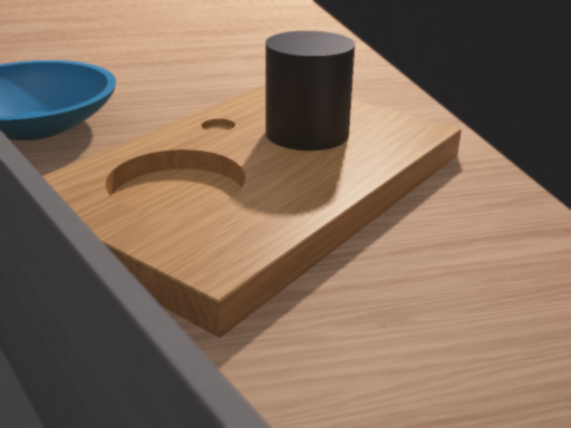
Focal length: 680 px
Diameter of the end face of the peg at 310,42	3.6 cm
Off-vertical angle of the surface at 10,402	90 deg
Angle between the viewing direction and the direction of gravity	60 deg
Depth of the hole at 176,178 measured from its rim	0.9 cm
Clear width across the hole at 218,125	1.5 cm
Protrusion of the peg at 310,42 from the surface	4.0 cm
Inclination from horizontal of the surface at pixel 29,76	49 deg
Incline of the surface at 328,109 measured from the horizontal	90 deg
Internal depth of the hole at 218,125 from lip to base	0.3 cm
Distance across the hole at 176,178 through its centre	5.2 cm
